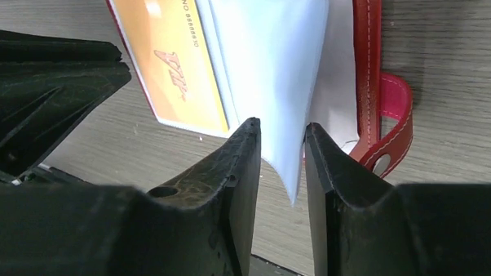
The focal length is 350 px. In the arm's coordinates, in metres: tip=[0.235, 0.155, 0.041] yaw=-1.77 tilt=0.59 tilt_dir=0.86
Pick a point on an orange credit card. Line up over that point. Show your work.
Orange credit card: pixel (158, 19)
Spot straight below the gripper: (298, 108)
Offset right in the image: about -0.080 m
Offset up in the image: about 0.026 m
Image right, in the arm's axes = (cos(yaw), sin(yaw)) = (cos(-1.77), sin(-1.77)) = (-0.198, -0.980)
Image up, in the arm's axes = (-sin(yaw), cos(yaw)) = (0.980, -0.198)
Move = offset right * image right + offset up * image up = -0.080 * (-0.198, -0.980) + 0.026 * (0.980, -0.198) = (0.041, 0.073) m
Goal = tip + move = (0.235, 0.155) + (0.041, 0.073) = (0.276, 0.228) m
Length of the move = sqrt(0.041^2 + 0.073^2) = 0.084 m
Lined up before the move (within 0.02 m)? 0.084 >= 0.02, so no
